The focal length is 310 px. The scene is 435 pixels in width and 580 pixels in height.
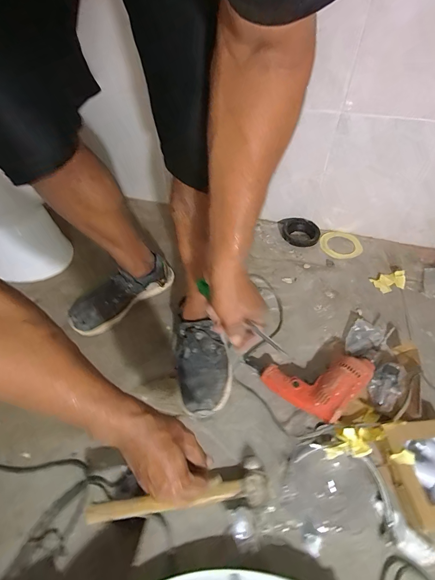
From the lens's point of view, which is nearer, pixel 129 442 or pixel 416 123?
pixel 129 442

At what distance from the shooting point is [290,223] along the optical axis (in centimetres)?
102.3

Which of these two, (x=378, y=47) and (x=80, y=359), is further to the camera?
(x=378, y=47)

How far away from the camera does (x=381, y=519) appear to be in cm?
51.7

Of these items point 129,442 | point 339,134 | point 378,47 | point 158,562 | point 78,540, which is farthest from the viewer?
point 339,134

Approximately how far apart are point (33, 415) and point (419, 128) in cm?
113.8

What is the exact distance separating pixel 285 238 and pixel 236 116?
69.4 cm

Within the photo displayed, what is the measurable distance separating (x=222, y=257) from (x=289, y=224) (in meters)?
0.698

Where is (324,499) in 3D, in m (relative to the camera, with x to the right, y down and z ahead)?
(0.185, 0.362, 0.528)

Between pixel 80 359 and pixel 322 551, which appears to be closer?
pixel 80 359

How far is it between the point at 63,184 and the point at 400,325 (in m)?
0.823

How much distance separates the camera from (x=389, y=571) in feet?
1.577

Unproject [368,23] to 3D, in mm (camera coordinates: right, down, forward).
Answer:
(304, -537, 635)

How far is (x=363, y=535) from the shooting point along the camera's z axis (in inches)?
20.01

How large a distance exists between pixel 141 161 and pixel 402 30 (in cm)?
73.1

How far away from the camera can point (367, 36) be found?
0.651 metres

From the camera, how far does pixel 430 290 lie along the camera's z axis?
840mm

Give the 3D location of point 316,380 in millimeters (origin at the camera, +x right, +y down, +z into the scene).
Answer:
(204, 188, 635)

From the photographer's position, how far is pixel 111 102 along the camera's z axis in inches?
35.71

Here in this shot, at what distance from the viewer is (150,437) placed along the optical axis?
0.350m

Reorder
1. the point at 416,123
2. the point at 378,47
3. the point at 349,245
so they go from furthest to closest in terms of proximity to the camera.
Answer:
the point at 349,245 > the point at 416,123 > the point at 378,47

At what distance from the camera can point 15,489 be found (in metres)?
0.640

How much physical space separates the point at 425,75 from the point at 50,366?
876 mm
